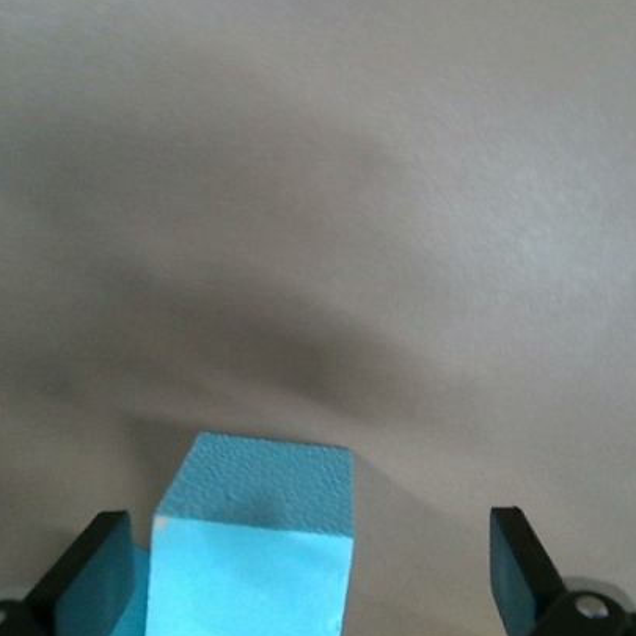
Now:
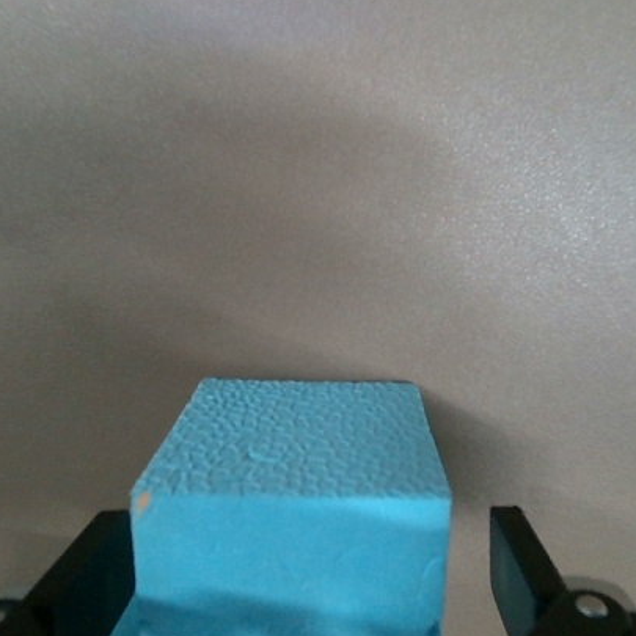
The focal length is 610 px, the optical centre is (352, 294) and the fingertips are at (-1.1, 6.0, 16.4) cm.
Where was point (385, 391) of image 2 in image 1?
[328, 454]
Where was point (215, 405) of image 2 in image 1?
[208, 455]
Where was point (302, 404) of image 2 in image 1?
[268, 459]
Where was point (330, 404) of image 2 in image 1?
[288, 461]
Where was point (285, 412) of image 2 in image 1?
[256, 465]
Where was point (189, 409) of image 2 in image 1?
[190, 456]
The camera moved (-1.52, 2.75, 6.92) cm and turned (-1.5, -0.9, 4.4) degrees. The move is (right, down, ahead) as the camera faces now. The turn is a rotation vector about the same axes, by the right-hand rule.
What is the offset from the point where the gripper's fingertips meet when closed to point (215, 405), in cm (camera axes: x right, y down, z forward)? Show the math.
Same point in image 1: (208, 455)
Lens distortion: small
Corrected for the turn = (208, 455) rotated by (1.5, 0.9, -4.4) degrees = (231, 448)
Disparity in y = 448 − 405 = 43 px
Pixels from centre = 448 − 294 = 154 px
Depth = (focal length × move down − pixels from centre × move ahead) ÷ disparity = (610 × 2.75 − 154 × 6.92) ÷ 43 = (1677.5 − 1065.68) ÷ 43 = 611.82 ÷ 43 = 14.2 cm
Right of the camera = (x − centre x) × depth ÷ focal length = (215 − 352) × 14.2 ÷ 610 = -3.2 cm
Down from the camera = (y − centre y) × depth ÷ focal length = (405 − 294) × 14.2 ÷ 610 = 2.6 cm
From the fingertips = (right, down, depth) − fingertips = (-3.2, 2.6, 14.2) − (-1.1, 6.0, 16.4) = (-2.1, -3.4, -2.2) cm
Between the fingers? no
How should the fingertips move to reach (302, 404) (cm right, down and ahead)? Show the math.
Same point in image 1: (268, 459)
Lens distortion: small
Corrected for the turn = (268, 459) rotated by (1.5, 0.9, -4.4) degrees = (290, 447)
Disparity in y = 447 − 404 = 43 px
Pixels from centre = 447 − 294 = 153 px
Depth = (focal length × move down − pixels from centre × move ahead) ÷ disparity = (610 × 2.75 − 153 × 6.92) ÷ 43 = (1677.5 − 1058.76) ÷ 43 = 618.74 ÷ 43 = 14.4 cm
Right of the camera = (x − centre x) × depth ÷ focal length = (302 − 352) × 14.4 ÷ 610 = -1.2 cm
Down from the camera = (y − centre y) × depth ÷ focal length = (404 − 294) × 14.4 ÷ 610 = 2.6 cm
From the fingertips = (right, down, depth) − fingertips = (-1.2, 2.6, 14.4) − (-1.1, 6.0, 16.4) = (-0.1, -3.4, -2.0) cm
Between the fingers? no
